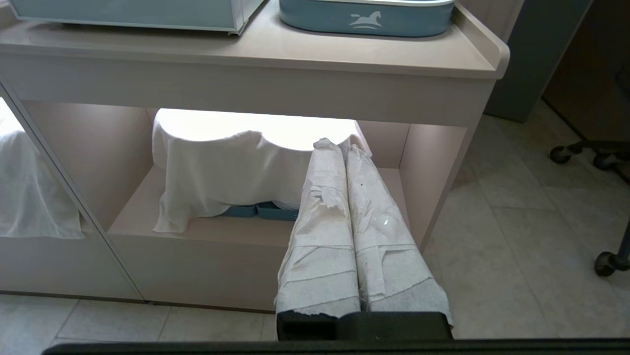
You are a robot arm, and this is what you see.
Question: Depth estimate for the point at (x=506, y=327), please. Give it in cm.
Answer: 112.8 centimetres

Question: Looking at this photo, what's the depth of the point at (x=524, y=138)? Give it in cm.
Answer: 191.7 centimetres

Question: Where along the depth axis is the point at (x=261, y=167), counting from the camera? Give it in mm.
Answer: 777 millimetres

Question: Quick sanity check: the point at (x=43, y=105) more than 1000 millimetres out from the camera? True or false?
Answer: False

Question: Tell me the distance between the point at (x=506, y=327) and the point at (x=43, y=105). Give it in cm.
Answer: 148.2 centimetres

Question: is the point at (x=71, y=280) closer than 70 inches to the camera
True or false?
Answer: True

